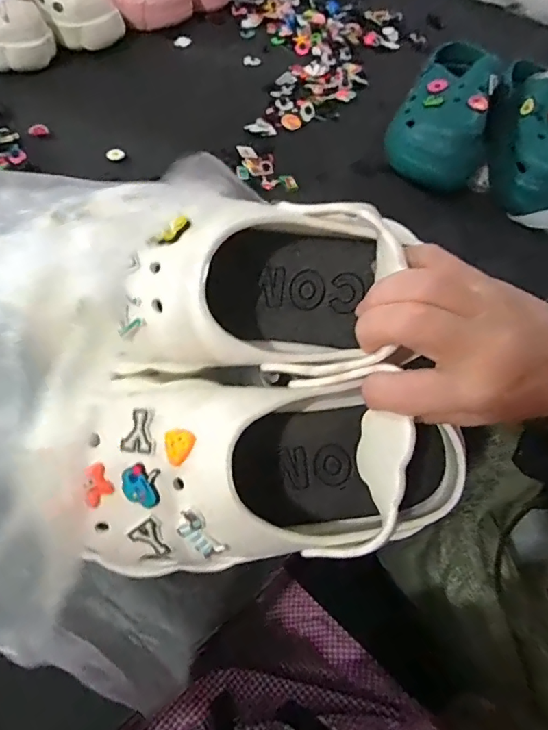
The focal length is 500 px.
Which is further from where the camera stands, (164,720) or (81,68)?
(81,68)

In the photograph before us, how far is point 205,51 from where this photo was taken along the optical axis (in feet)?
2.823

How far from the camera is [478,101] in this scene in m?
0.609

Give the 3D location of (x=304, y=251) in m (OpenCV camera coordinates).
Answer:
(0.018, -0.069, 0.303)

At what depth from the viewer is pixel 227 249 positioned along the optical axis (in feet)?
1.080

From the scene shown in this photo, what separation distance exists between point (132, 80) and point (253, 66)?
0.205 meters

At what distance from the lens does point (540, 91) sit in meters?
0.626

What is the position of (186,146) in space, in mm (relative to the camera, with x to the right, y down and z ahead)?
(-121, -302, 692)

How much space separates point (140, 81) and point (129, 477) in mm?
750

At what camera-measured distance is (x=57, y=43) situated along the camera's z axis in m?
0.797

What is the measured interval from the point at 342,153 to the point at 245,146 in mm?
152

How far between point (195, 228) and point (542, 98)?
0.571m

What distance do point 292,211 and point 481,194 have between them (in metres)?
0.492

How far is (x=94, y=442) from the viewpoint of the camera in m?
0.271

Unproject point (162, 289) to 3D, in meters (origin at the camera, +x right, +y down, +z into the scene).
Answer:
(-0.060, -0.041, 0.270)

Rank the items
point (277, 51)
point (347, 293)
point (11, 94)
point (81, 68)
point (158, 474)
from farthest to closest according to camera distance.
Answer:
point (277, 51) → point (81, 68) → point (11, 94) → point (347, 293) → point (158, 474)

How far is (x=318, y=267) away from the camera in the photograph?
302mm

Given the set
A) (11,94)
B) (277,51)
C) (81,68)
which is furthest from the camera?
(277,51)

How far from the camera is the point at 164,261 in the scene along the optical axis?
273 millimetres

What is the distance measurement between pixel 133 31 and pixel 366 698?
103.4 cm

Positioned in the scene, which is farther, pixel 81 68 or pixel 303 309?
pixel 81 68

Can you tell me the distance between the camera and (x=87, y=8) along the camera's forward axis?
0.771m

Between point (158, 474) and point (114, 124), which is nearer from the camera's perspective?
point (158, 474)
